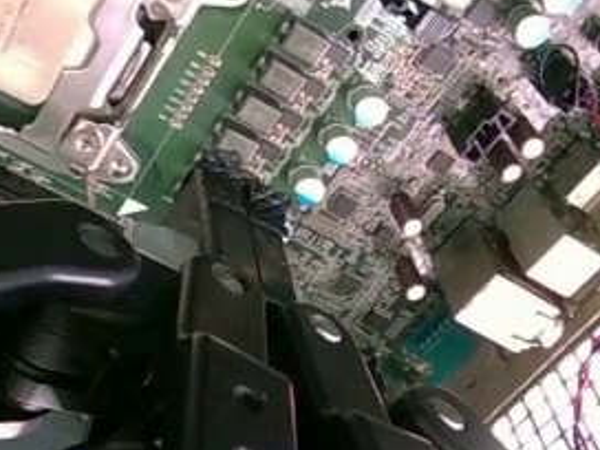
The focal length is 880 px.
Query: What distance separates pixel (184, 290) from the camera?
Result: Measured from the camera, pixel (184, 290) is 0.115 metres away.
Query: With pixel (512, 325) as zero, what's the depth of pixel (389, 369)?
Result: Pixel (389, 369) sits deeper in the scene than pixel (512, 325), by 0.040 metres.
Query: So how far is pixel (415, 362) from pixel (389, 369)?
Result: The Euclidean distance from pixel (415, 362) to pixel (389, 369) measures 0.008 metres.
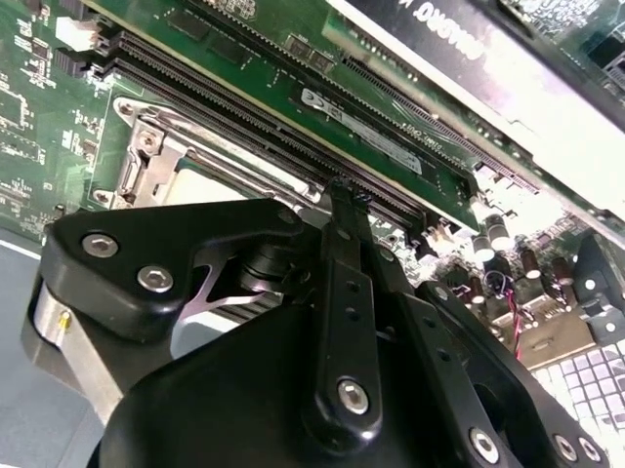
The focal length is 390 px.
Query: What distance separates pixel (124, 370) from the camera?
Result: Measured from the camera, pixel (124, 370) is 0.065 metres away.
Query: With pixel (585, 80) as zero, what's the depth of pixel (24, 253)?
Result: Pixel (24, 253) sits deeper in the scene than pixel (585, 80), by 0.150 metres.
Query: So how far is pixel (24, 253) from pixel (585, 80)?
Result: The Euclidean distance from pixel (24, 253) to pixel (585, 80) measures 0.257 metres.
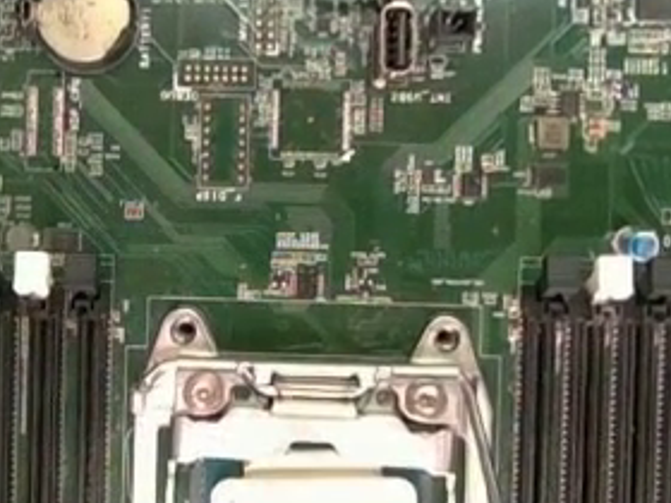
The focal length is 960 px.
Query: What distance separates pixel (32, 473) from the camera?
Result: Measured from the camera, pixel (32, 473) is 0.197 metres away.
Query: So how far is pixel (171, 370) from pixel (554, 336)?
Result: The Euclidean distance from pixel (171, 370) to pixel (554, 336) measures 0.081 metres.
